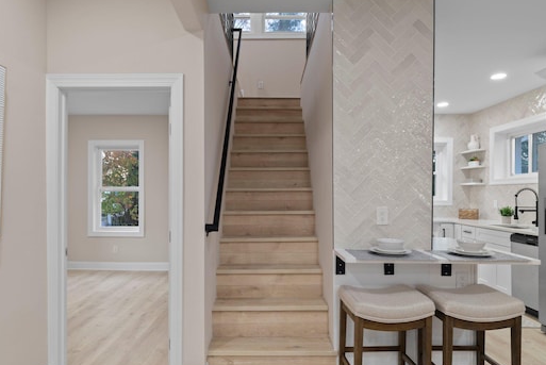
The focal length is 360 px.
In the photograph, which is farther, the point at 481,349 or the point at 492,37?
the point at 492,37

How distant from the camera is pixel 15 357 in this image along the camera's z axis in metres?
2.07

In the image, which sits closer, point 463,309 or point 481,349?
point 463,309

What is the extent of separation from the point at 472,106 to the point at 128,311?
5.11 metres

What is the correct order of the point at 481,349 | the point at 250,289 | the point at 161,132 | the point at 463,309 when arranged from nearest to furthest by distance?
the point at 463,309 → the point at 481,349 → the point at 250,289 → the point at 161,132

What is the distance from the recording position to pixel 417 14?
2.36 m

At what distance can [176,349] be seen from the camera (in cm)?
230

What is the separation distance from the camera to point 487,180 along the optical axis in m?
4.96

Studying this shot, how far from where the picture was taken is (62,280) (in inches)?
94.8

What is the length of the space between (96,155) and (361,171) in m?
5.05

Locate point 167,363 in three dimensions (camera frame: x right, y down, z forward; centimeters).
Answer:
(-77, 133, 262)

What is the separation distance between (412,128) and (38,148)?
2377 mm

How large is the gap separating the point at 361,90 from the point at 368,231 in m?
0.92

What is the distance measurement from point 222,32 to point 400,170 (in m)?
2.15

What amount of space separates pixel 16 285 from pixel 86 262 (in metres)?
4.14

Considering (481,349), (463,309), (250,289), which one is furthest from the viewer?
(250,289)

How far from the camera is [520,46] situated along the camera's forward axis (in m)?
3.03

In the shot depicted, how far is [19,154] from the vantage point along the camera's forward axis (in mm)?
2151

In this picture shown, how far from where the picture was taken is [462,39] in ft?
9.64

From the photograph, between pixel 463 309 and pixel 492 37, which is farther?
pixel 492 37

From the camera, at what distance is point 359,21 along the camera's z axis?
93.5 inches

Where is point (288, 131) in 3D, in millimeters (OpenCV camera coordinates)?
(198, -612, 4365)

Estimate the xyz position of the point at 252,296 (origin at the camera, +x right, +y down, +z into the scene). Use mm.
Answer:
(-156, 895, 2790)
